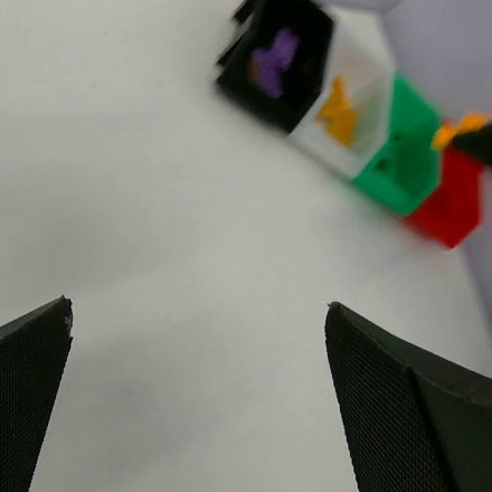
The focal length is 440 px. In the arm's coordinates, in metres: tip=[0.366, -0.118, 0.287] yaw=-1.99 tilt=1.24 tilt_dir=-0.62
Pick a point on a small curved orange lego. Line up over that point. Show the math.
Small curved orange lego: at (475, 120)
Where the gripper would land: (47, 359)
Offset right in the image ≈ 0.280 m
Offset up in the image ≈ 0.196 m
Image right, in the arm's axes = (cos(yaw), sin(yaw)) = (cos(-1.99), sin(-1.99)) = (-0.407, -0.913)
Image up, in the arm's axes = (-sin(yaw), cos(yaw)) = (0.913, -0.407)
Move = offset right × image right + offset up × image up = 0.280 × (-0.407, -0.913) + 0.196 × (0.913, -0.407) = (0.065, -0.335) m
New position = tip + move = (0.366, -0.118) + (0.065, -0.335) = (0.431, -0.453) m
Length of the move = √(0.065² + (-0.335)²) = 0.341 m
Lined up before moving (within 0.02 m)? 0.341 ≥ 0.02, so no
